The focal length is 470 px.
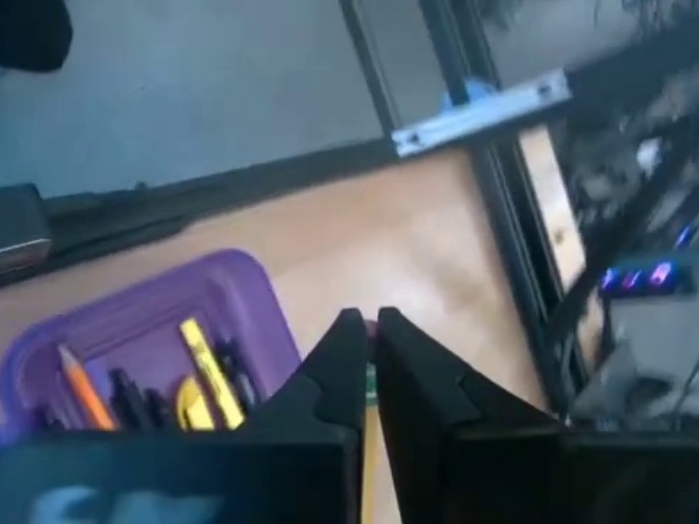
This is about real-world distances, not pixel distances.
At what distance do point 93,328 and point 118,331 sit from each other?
0.012 metres

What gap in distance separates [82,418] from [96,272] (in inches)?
2.83

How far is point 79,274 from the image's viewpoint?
0.755ft

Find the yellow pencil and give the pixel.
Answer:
(369,422)

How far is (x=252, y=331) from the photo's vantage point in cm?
27.5

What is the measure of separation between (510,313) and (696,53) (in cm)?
25.4

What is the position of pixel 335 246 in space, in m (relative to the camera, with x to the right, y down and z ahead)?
(-0.011, -0.011, 0.348)

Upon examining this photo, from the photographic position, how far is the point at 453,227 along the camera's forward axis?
0.441 metres

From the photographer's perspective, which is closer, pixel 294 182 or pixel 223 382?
pixel 223 382

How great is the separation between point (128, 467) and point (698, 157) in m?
0.482

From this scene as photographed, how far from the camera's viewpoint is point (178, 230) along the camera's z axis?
267 mm

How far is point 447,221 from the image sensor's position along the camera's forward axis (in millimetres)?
436

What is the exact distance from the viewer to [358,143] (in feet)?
1.235

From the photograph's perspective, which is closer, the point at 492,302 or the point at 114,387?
the point at 114,387

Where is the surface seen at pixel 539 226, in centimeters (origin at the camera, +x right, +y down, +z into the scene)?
(19.5, -3.7, 50.1)

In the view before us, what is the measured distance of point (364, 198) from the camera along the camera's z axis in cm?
37.5

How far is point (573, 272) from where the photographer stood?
526 mm

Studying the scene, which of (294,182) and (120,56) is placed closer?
(120,56)
